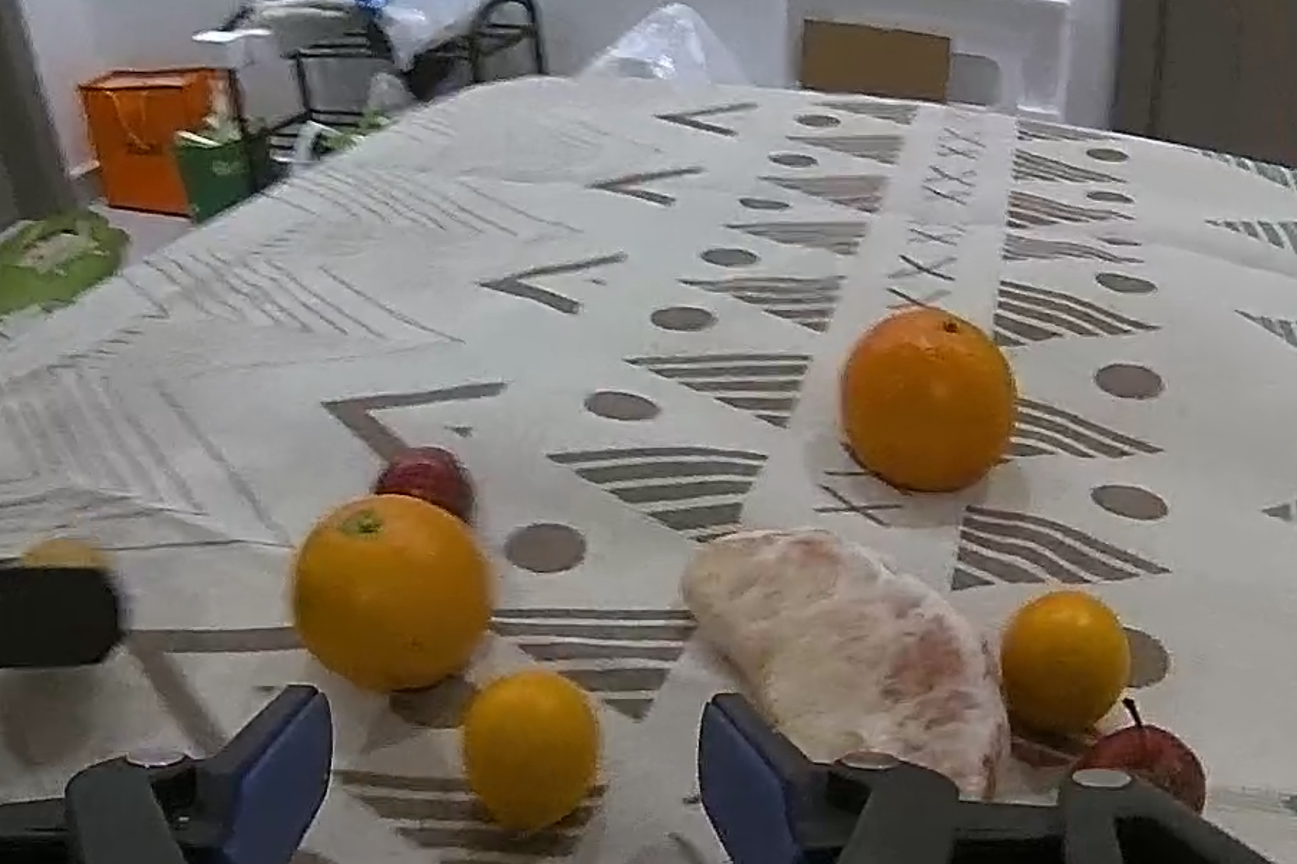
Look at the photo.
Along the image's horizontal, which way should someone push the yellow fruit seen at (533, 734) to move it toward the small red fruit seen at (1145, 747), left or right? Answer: right
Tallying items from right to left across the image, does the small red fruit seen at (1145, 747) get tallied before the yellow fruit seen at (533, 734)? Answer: yes
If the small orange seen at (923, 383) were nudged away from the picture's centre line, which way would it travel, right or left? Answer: right
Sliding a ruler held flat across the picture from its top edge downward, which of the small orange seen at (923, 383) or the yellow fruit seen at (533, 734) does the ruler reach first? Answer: the small orange
